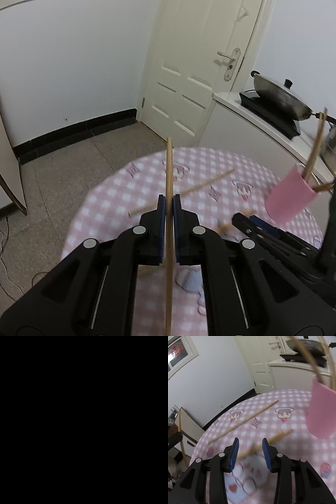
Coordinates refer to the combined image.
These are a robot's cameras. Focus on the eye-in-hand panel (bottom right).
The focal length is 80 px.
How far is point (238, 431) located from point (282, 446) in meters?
0.115

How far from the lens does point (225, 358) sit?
102.0 cm

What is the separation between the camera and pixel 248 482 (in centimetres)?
11.5

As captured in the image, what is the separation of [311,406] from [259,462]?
0.474ft

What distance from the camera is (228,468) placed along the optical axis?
6.3 cm

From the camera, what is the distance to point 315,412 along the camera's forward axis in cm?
10.6

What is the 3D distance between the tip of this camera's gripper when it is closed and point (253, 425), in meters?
0.079

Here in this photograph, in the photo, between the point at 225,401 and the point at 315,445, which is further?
the point at 225,401

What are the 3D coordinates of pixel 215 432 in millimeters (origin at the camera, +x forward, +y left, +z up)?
(237, 119, -39)

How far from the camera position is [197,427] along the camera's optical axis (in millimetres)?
1105

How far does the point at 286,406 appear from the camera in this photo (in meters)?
0.209

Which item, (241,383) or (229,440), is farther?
(241,383)

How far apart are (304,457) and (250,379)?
1689 mm

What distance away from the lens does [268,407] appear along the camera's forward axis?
0.232 m

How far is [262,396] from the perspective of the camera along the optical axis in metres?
0.278

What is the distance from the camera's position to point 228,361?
3.538 feet

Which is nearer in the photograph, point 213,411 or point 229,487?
point 229,487

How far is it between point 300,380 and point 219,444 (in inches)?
17.57

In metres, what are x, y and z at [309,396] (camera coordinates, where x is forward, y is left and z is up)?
(0.202, -0.187, 0.076)

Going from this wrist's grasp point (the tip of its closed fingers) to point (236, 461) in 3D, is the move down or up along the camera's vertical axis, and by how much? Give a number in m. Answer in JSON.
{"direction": "down", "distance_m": 0.052}

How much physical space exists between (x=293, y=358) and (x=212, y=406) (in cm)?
142.2

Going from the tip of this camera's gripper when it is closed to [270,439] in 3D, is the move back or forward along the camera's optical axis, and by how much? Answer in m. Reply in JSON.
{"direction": "forward", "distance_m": 0.032}

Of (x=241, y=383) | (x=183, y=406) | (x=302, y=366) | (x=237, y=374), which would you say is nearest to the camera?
(x=302, y=366)

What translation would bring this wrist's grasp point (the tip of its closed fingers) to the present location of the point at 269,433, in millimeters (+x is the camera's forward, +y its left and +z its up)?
(45, -41, 6)

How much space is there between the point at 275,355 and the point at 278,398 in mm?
896

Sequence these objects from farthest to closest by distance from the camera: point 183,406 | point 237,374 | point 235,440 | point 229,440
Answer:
point 237,374
point 183,406
point 229,440
point 235,440

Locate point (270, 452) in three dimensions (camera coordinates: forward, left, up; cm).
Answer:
(8.6, -2.1, -3.8)
